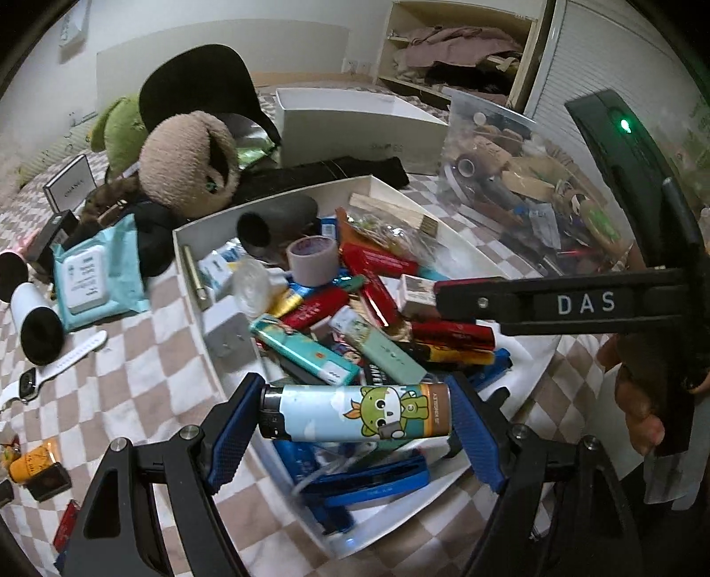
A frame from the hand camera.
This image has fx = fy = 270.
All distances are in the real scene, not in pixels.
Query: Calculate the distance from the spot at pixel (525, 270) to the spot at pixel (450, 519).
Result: roughly 13.4 inches
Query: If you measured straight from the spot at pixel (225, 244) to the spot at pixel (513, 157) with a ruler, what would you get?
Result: roughly 15.7 inches
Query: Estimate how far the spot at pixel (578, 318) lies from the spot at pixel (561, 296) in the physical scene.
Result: roughly 0.4 inches
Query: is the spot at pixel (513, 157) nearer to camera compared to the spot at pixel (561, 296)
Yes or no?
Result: no
